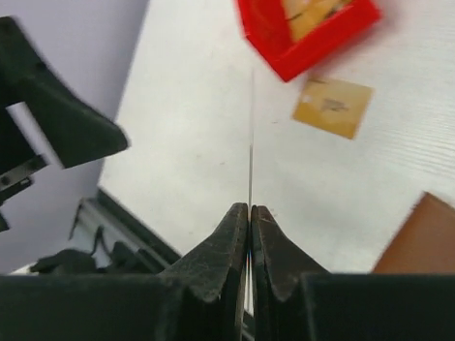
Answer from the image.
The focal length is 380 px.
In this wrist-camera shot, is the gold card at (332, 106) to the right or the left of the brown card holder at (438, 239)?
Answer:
left
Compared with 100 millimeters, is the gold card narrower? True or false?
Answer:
true
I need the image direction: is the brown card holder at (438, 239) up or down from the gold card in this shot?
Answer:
down
